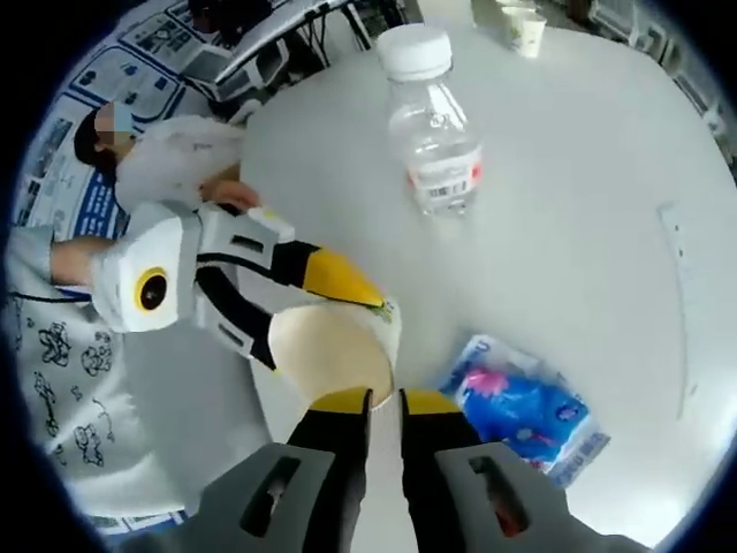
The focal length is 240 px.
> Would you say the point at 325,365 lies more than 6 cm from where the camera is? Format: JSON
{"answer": true}
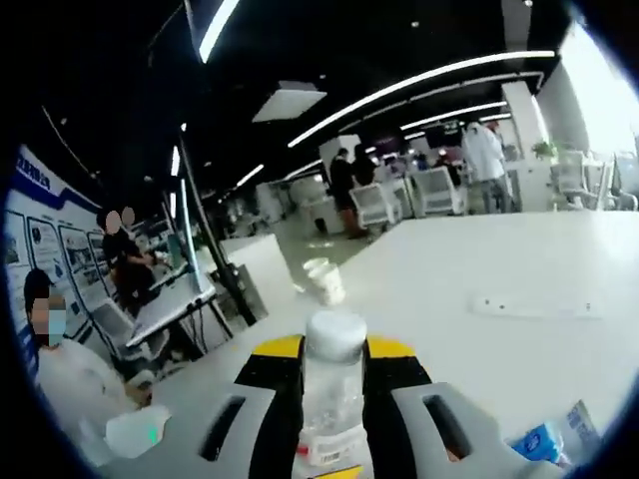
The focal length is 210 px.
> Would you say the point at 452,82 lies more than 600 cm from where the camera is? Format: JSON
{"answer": false}
